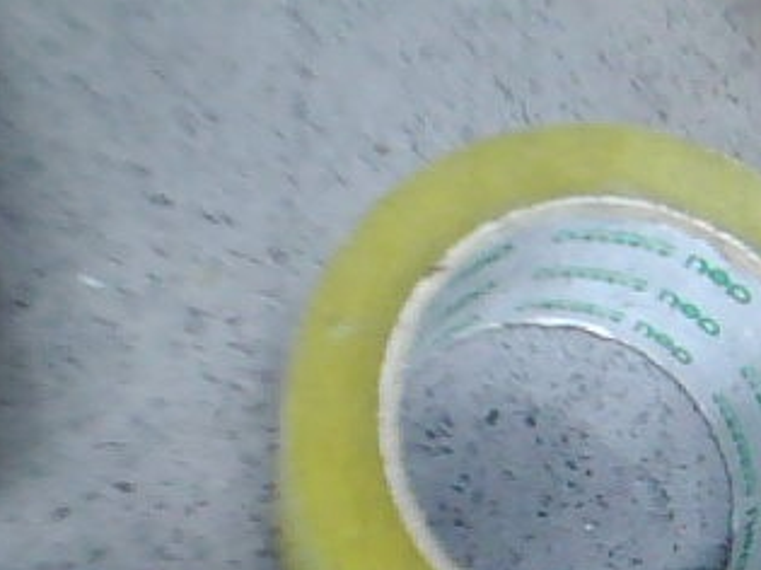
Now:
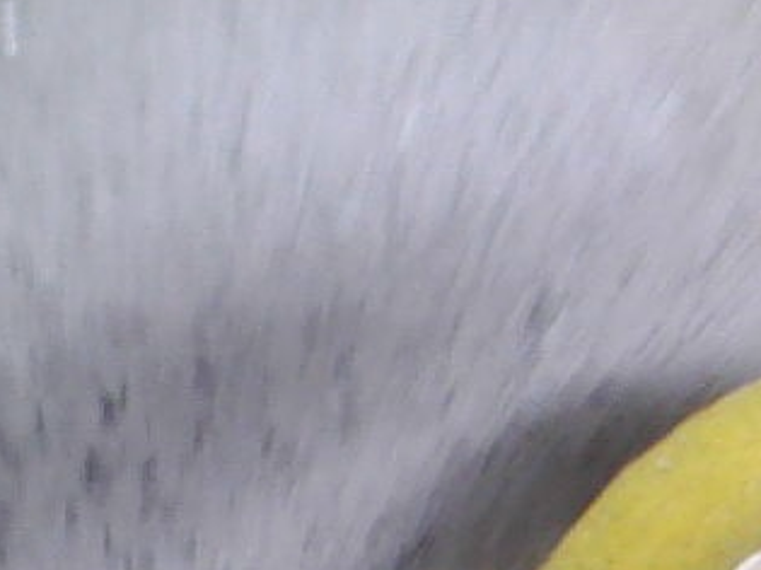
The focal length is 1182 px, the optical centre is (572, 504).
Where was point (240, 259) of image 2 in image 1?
[297, 167]
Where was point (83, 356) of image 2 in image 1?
[181, 233]
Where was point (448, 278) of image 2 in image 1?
hidden
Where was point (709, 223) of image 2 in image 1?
hidden
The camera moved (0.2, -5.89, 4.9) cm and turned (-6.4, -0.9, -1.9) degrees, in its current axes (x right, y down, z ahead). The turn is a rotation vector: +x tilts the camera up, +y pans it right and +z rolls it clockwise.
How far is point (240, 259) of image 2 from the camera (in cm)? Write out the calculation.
Same point in image 1: (297, 167)
Lens distortion: small
With the camera's turn undone = (297, 167) rotated by (6.4, 0.9, 1.9) degrees = (320, 11)
Parallax in y = 11 - 259 = -248 px
Pixels from centre = 11 - 504 = -493 px
Depth = (focal length · move down - pixels from centre · move ahead) / parallax = (1182 · (-5.89) - (-493) · 4.9) / (-248) = (-6961.98 - (-2415.7)) / (-248) = -4546.28 / (-248) = 18.3 cm
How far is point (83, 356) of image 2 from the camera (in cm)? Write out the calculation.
Same point in image 1: (181, 233)
Lens distortion: small
With the camera's turn undone = (181, 233) rotated by (6.4, 0.9, 1.9) degrees = (201, 78)
Parallax in y = 78 - 356 = -278 px
Pixels from centre = 78 - 504 = -426 px
Depth = (focal length · move down - pixels from centre · move ahead) / parallax = (1182 · (-5.89) - (-426) · 4.9) / (-278) = (-6961.98 - (-2087.4)) / (-278) = -4874.58 / (-278) = 17.5 cm
